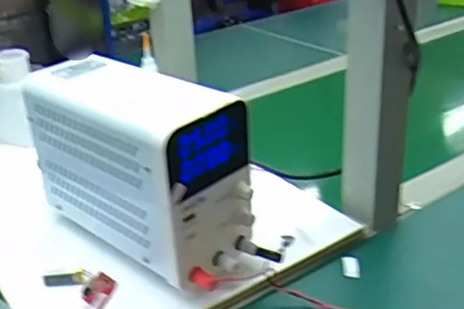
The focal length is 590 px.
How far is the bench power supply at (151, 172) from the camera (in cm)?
50.8
